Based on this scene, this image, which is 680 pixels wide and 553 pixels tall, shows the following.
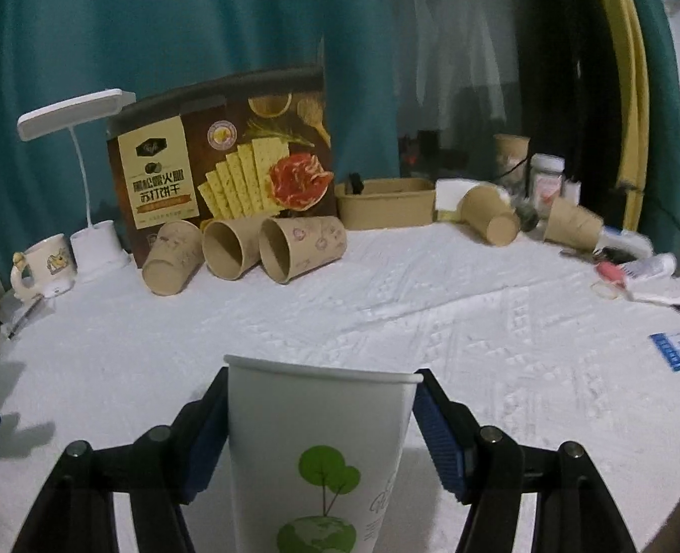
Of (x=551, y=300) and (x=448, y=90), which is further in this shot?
(x=448, y=90)

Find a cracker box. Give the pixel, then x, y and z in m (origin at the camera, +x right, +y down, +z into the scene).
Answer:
(218,175), at (-0.165, -0.141, 0.385)

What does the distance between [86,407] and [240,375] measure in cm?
20.8

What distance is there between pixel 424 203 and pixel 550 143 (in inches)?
31.41

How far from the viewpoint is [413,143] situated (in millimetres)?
986

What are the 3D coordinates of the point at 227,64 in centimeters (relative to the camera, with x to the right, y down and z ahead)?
(-18.8, -37.2, 41.6)

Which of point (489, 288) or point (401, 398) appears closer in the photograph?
point (401, 398)

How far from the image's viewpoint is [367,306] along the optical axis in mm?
283

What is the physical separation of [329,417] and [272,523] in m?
0.045

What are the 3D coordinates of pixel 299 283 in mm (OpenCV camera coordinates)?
(-45, 7, 335)

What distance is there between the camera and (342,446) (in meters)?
0.075

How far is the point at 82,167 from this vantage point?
34.9 cm

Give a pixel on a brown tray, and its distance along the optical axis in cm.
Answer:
(387, 202), 45.3 cm

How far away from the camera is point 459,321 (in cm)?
25.0

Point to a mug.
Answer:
(45, 263)

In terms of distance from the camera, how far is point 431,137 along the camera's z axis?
1018 millimetres

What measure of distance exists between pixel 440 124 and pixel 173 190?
1.048 meters

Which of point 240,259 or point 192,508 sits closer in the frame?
point 192,508

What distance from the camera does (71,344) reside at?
24.2 centimetres

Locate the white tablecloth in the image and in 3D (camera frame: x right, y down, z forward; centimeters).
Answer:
(369, 306), at (2.7, 2.7, 28.5)

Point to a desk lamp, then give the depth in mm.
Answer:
[97,249], 415 mm

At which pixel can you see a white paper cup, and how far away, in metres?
[319,472], 0.074 metres

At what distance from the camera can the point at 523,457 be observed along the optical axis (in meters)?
0.060
